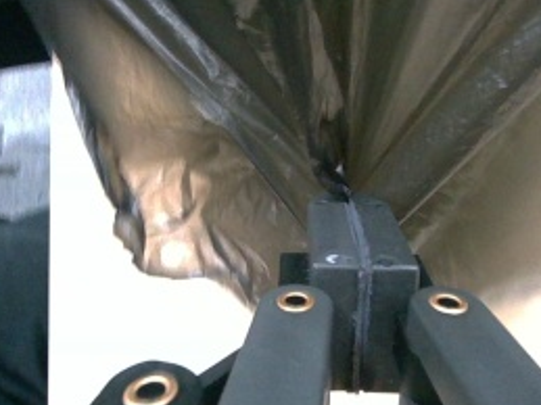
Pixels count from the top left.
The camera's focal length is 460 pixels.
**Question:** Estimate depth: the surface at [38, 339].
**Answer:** about 31.1 cm

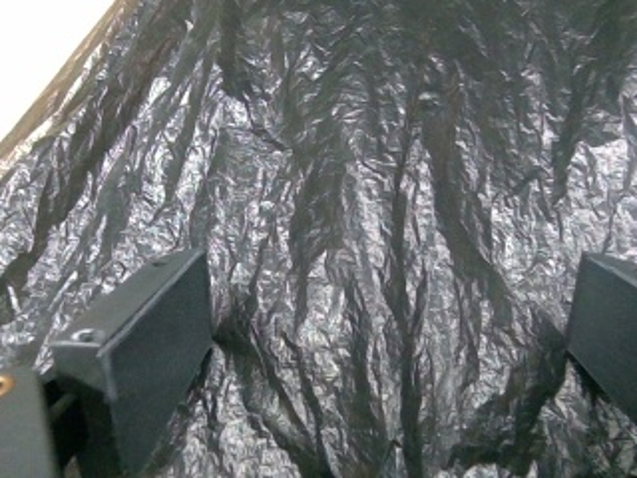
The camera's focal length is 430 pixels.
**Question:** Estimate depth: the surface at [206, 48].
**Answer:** about 16.8 cm

